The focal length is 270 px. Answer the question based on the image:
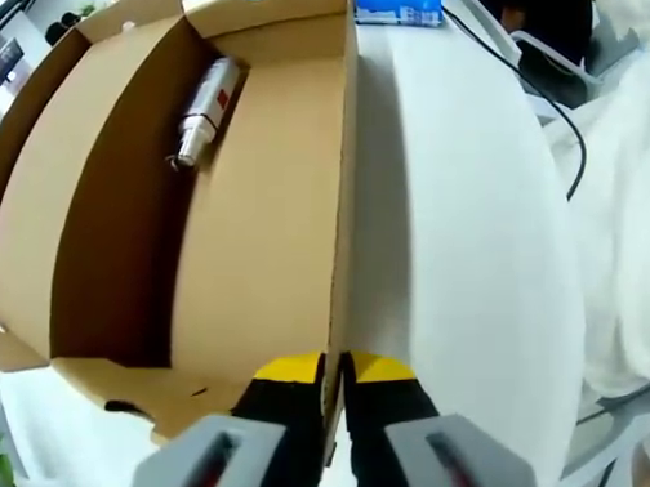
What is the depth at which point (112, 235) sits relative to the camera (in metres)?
0.138

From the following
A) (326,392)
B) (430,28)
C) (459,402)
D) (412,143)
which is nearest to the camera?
(326,392)

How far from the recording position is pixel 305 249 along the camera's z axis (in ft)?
0.546

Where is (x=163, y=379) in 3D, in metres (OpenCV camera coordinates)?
(-0.099, 0.084, 0.130)

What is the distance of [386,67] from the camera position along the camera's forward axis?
205mm

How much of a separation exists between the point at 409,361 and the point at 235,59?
0.297 meters

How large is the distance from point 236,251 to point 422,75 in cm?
21.3

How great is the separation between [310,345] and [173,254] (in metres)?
0.122

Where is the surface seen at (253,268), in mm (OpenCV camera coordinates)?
(-45, 16, 169)

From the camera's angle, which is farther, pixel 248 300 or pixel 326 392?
pixel 248 300

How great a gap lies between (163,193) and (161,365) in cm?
13.1

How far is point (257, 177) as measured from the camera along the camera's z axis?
187 mm

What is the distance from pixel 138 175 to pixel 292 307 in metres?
0.143

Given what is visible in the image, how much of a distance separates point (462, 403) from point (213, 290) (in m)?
0.175

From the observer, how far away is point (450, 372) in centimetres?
13.5

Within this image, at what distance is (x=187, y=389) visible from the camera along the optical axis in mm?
123

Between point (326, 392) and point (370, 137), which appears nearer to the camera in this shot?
point (326, 392)

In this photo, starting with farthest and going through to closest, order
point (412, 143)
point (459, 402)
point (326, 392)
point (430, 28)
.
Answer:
point (430, 28), point (412, 143), point (459, 402), point (326, 392)

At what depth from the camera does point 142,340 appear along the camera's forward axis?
15.8 cm

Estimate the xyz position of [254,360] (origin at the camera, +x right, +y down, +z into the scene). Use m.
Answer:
(-0.043, 0.072, 0.152)

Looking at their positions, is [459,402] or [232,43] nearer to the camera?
[459,402]

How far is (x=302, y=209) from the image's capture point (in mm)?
174

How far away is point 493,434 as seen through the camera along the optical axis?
0.379 ft
